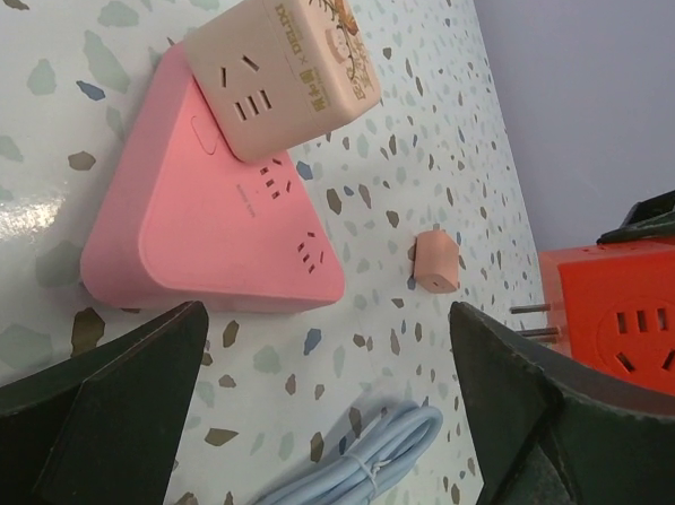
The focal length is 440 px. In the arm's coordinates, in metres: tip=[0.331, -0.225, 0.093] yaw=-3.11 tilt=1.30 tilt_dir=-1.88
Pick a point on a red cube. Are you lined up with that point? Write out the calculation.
Red cube: at (632, 313)
Where the gripper would land if it went straight down: (183, 326)
Error right in the picture ≈ 0.070 m
Error up in the picture ≈ 0.000 m
Picture right, in the arm's axes = (cos(yaw), sin(yaw)) = (cos(-3.11), sin(-3.11)) = (-1.000, -0.032)
Picture up, in the arm's axes = (-sin(yaw), cos(yaw)) = (0.032, -1.000)
Move = error right × picture right + error up × picture up = 0.070 × (-1.000, -0.032) + 0.000 × (0.032, -1.000) = (-0.070, -0.002) m
New position = tip + move = (0.331, -0.225) + (-0.070, -0.002) = (0.261, -0.227) m
Distance to move = √((-0.070)² + (-0.002)²) = 0.070 m
Lined up (within 0.02 m)? 0.070 ≥ 0.02, so no
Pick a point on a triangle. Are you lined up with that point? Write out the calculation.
Triangle: at (225, 228)
Where the gripper would land if it went straight down: (183, 326)
Error right in the picture ≈ -0.013 m (as if seen from straight overhead; perspective puts the point's pixel right of the landing spot)
Error up in the picture ≈ 0.034 m
Picture right, in the arm's axes = (cos(yaw), sin(yaw)) = (cos(-3.11), sin(-3.11)) = (-1.000, -0.032)
Picture up, in the arm's axes = (-sin(yaw), cos(yaw)) = (0.032, -1.000)
Move = error right × picture right + error up × picture up = -0.013 × (-1.000, -0.032) + 0.034 × (0.032, -1.000) = (0.014, -0.034) m
New position = tip + move = (0.331, -0.225) + (0.014, -0.034) = (0.345, -0.259) m
Distance to move = √(0.014² + (-0.034)²) = 0.037 m
Lined up (within 0.02 m)? 0.037 ≥ 0.02, so no
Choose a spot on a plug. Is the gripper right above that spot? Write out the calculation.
Plug: at (438, 260)
Where the gripper would land if it went straight down: (183, 326)
Error right in the picture ≈ 0.212 m
Error up in the picture ≈ 0.070 m
Picture right, in the arm's axes = (cos(yaw), sin(yaw)) = (cos(-3.11), sin(-3.11)) = (-1.000, -0.032)
Picture up, in the arm's axes = (-sin(yaw), cos(yaw)) = (0.032, -1.000)
Move = error right × picture right + error up × picture up = 0.212 × (-1.000, -0.032) + 0.070 × (0.032, -1.000) = (-0.210, -0.077) m
New position = tip + move = (0.331, -0.225) + (-0.210, -0.077) = (0.121, -0.302) m
Distance to move = √((-0.210)² + (-0.077)²) = 0.224 m
Lined up (within 0.02 m)? 0.224 ≥ 0.02, so no
